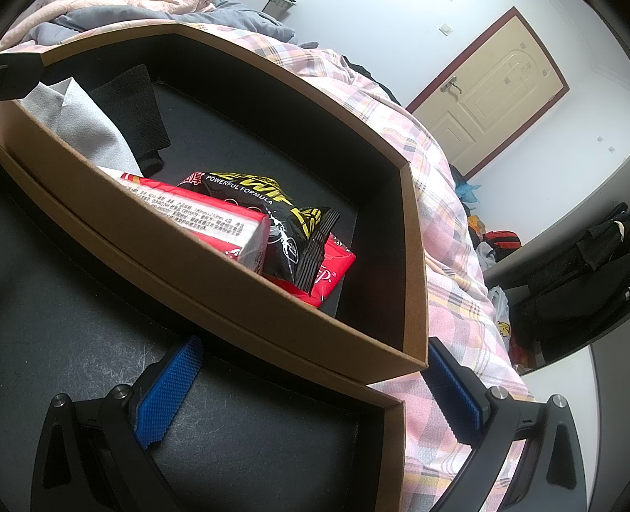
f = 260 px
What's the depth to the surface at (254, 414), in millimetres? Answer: 117 millimetres
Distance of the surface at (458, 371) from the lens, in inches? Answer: 3.3 inches
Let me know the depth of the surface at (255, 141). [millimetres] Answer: 257 millimetres
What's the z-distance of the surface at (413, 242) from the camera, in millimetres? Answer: 178 millimetres
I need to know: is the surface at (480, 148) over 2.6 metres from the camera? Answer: no
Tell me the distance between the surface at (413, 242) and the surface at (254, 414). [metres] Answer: 0.154 metres
